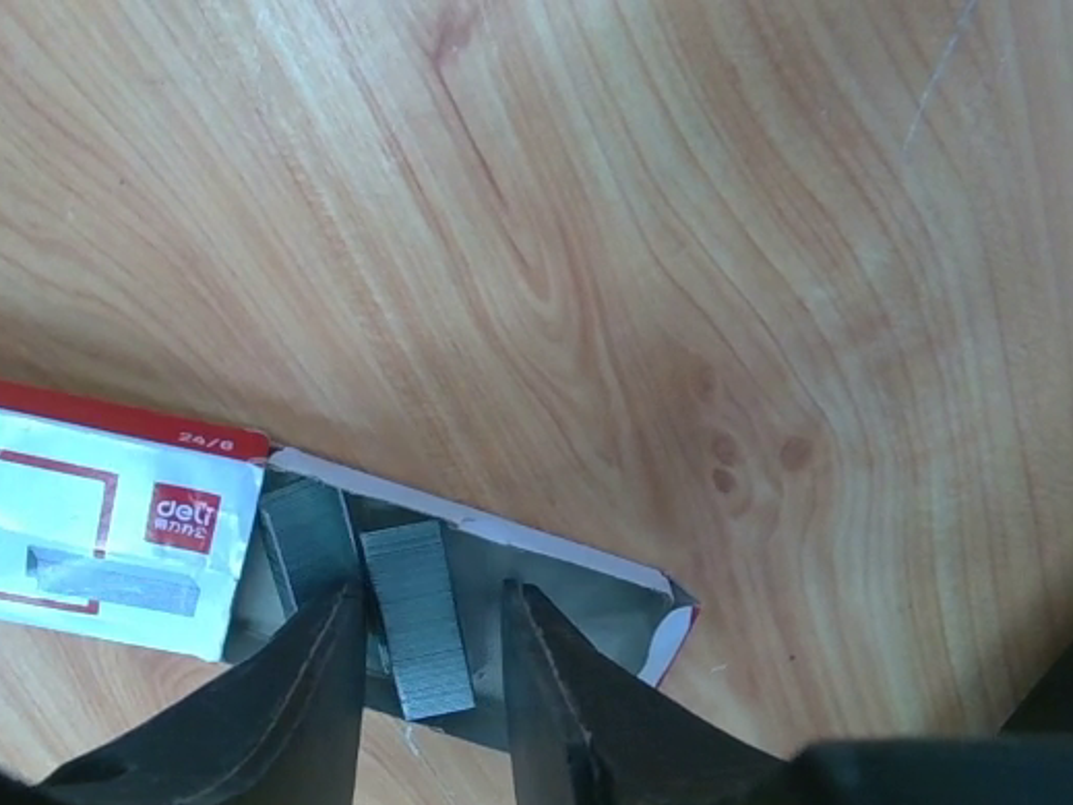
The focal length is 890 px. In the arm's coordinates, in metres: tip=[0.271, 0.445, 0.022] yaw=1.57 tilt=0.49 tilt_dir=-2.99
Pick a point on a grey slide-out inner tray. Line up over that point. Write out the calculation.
Grey slide-out inner tray: pixel (586, 590)
Going straight down, the gripper lands at: (404, 599)
Gap right in the image ≈ 0.030 m
Gap up in the image ≈ 0.004 m
Image right, in the arm's axes = (cos(yaw), sin(yaw)) = (cos(1.57), sin(1.57)) = (0.001, 1.000)
Image up, in the arm's axes = (-sin(yaw), cos(yaw)) = (-1.000, 0.001)
Move = gap right × image right + gap up × image up = 0.030 × (0.001, 1.000) + 0.004 × (-1.000, 0.001) = (-0.004, 0.030) m
New position = tip + move = (0.271, 0.445) + (-0.004, 0.030) = (0.267, 0.475) m
Length of the move = √((-0.004)² + 0.030²) = 0.030 m
Already lined up (within 0.02 m)? 0.030 ≥ 0.02, so no
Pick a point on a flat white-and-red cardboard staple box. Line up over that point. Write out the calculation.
Flat white-and-red cardboard staple box: pixel (7, 508)
Going straight down, the gripper lands at: (404, 599)
Gap right in the image ≈ -0.055 m
Gap up in the image ≈ 0.023 m
Image right, in the arm's axes = (cos(yaw), sin(yaw)) = (cos(1.57), sin(1.57)) = (0.001, 1.000)
Image up, in the arm's axes = (-sin(yaw), cos(yaw)) = (-1.000, 0.001)
Move = gap right × image right + gap up × image up = -0.055 × (0.001, 1.000) + 0.023 × (-1.000, 0.001) = (-0.023, -0.055) m
New position = tip + move = (0.271, 0.445) + (-0.023, -0.055) = (0.248, 0.390) m
Length of the move = √((-0.023)² + (-0.055)²) = 0.060 m
Already lined up (within 0.02 m)? 0.060 ≥ 0.02, so no
